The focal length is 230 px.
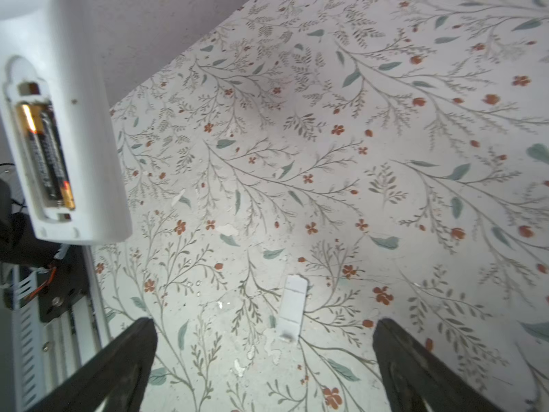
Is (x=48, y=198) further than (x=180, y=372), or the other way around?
(x=180, y=372)

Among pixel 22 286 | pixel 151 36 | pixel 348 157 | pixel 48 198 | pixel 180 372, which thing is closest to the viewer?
pixel 48 198

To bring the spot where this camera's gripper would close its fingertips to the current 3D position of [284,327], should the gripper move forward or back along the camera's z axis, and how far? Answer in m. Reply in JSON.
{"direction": "forward", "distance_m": 0.140}

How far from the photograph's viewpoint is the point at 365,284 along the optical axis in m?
0.236

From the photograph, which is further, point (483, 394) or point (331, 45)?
point (331, 45)

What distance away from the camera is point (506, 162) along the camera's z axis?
9.80 inches

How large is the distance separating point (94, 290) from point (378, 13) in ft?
1.935

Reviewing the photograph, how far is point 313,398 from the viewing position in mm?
210

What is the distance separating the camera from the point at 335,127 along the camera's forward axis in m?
0.317

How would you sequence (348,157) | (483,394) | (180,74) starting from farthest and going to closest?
1. (180,74)
2. (348,157)
3. (483,394)

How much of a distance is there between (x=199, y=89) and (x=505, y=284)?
0.483 m

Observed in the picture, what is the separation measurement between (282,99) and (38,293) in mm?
447

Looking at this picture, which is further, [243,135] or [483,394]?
[243,135]

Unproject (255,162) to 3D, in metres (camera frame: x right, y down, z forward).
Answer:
(-0.027, -0.058, 0.325)

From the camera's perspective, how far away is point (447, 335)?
20.6 cm

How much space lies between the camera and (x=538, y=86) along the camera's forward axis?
0.896 feet

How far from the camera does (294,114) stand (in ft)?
1.124

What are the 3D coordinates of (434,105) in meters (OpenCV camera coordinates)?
(0.201, -0.119, 0.294)

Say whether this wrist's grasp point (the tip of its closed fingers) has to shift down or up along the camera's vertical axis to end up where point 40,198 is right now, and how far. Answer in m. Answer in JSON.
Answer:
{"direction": "up", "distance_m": 0.052}

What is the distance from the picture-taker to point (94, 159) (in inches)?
4.15

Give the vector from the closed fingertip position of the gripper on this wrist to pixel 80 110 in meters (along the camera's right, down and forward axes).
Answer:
(-0.082, -0.088, 0.003)

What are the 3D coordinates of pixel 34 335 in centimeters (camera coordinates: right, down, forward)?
(-32.2, 16.2, 29.9)

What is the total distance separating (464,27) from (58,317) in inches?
26.61

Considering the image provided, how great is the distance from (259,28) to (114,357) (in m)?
0.536

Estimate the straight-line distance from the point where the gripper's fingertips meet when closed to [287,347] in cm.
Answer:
15.8

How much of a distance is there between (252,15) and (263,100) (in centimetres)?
24.1

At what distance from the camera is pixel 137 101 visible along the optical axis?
0.454 metres
